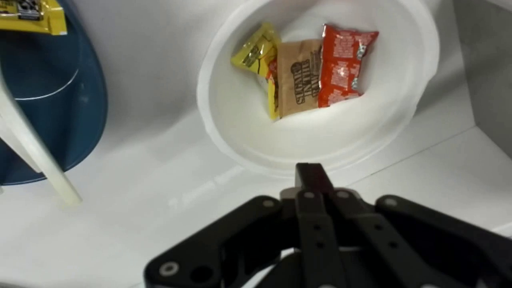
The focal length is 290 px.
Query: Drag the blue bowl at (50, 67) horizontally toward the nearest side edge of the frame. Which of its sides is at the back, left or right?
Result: right
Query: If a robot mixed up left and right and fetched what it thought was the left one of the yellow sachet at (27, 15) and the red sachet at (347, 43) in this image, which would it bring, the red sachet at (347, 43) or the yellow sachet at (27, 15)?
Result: the red sachet
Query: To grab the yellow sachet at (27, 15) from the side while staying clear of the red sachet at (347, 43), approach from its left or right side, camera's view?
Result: left
